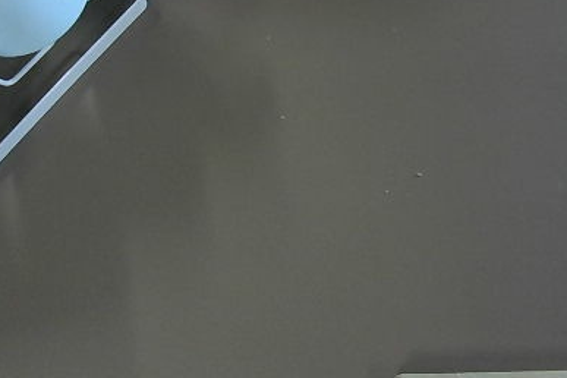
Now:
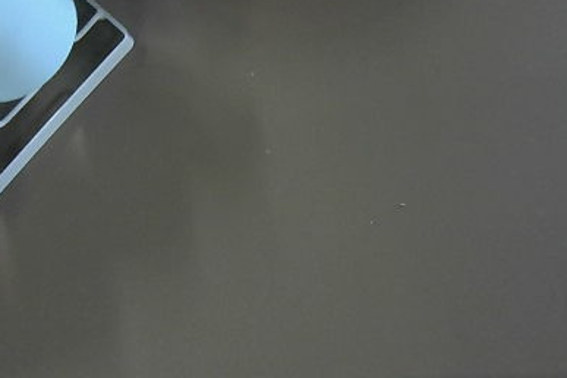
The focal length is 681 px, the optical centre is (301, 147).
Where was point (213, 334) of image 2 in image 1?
[223, 300]
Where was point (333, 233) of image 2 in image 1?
[346, 201]
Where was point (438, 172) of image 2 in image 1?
[455, 142]
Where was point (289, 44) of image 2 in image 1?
[306, 9]
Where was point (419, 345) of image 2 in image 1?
[432, 315]
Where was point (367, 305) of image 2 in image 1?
[379, 274]
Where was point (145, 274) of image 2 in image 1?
[155, 238]
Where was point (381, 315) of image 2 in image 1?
[394, 285]
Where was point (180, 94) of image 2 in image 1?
[194, 57]
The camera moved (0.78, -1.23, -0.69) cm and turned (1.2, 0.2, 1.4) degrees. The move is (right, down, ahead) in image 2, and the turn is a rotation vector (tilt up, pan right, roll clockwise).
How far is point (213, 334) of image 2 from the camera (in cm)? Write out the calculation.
Match in image 1: (223, 300)
Lens distortion: small
Without the rotation = (223, 300) rotated by (-1.2, -0.2, -1.4) degrees = (224, 317)
Parallax in y = 317 - 334 = -17 px
Pixels from centre = 317 - 147 = 170 px
Depth = (focal length × move down - pixels from centre × move ahead) / parallax = (681 × (-1.23) - 170 × (-0.69)) / (-17) = (-837.63 - (-117.3)) / (-17) = -720.33 / (-17) = 42.4 cm
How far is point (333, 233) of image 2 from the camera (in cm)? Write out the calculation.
Match in image 1: (346, 201)
Lens distortion: small
Without the rotation = (346, 201) rotated by (-1.2, -0.2, -1.4) degrees = (345, 214)
Parallax in y = 214 - 233 = -19 px
Pixels from centre = 214 - 147 = 67 px
Depth = (focal length × move down - pixels from centre × move ahead) / parallax = (681 × (-1.23) - 67 × (-0.69)) / (-19) = (-837.63 - (-46.23)) / (-19) = -791.4 / (-19) = 41.7 cm
